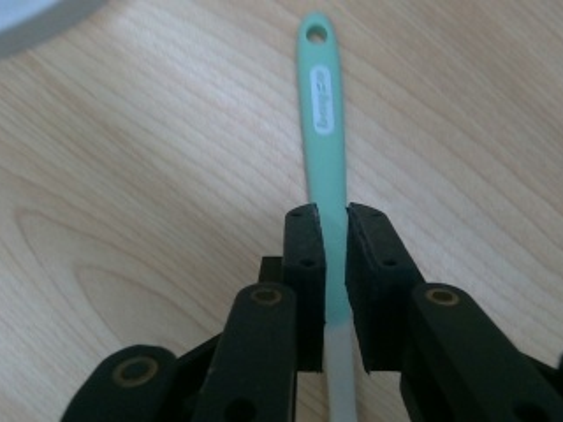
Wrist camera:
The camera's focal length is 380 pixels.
pixel 210,275 depth from viewpoint ... 13.8 centimeters.
Euclidean distance pixel 261,138 to pixel 294,301 ... 8.3 centimeters.
shallower of pixel 294,301 and pixel 138,134 ... Pixel 294,301.
depth to pixel 160,111 ... 14.1 centimeters.
distance camera to pixel 261,138 ... 14.0 centimeters.
